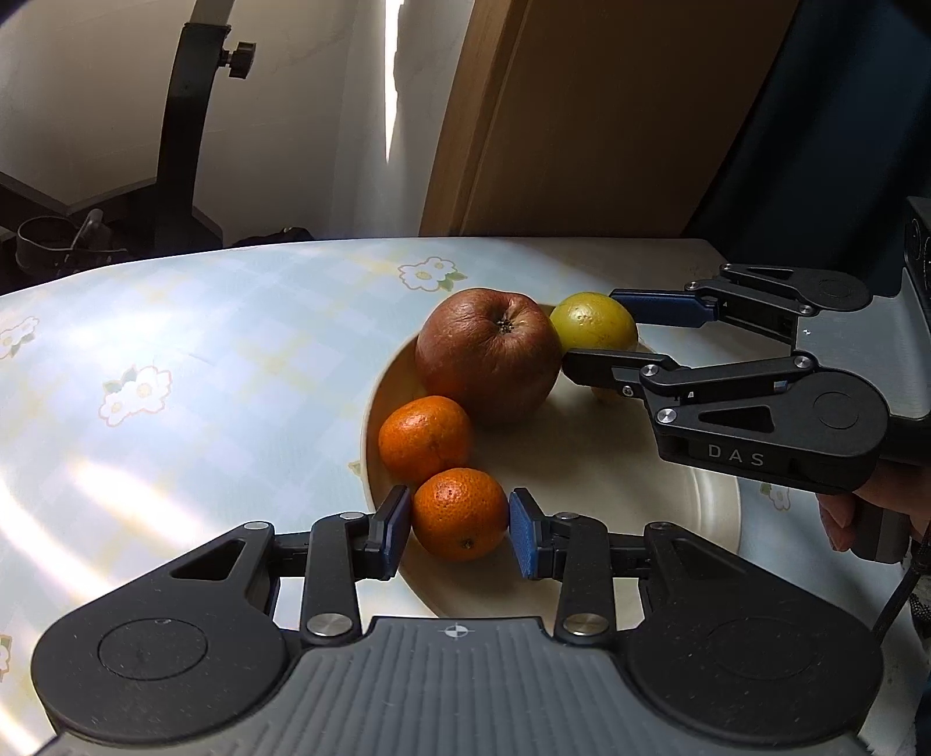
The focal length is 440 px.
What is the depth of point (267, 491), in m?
0.18
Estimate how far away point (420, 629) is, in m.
0.06
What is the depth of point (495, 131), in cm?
28.8
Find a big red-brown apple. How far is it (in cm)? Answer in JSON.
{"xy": [489, 355], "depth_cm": 17.7}
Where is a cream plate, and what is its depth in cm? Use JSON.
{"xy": [640, 495], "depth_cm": 21.5}
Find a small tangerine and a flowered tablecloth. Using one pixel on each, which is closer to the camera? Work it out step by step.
Small tangerine: at (459, 514), depth ≈ 15.1 cm
Flowered tablecloth: at (174, 348), depth ≈ 20.7 cm
Comparison: 15.1 < 20.7
Closer: small tangerine
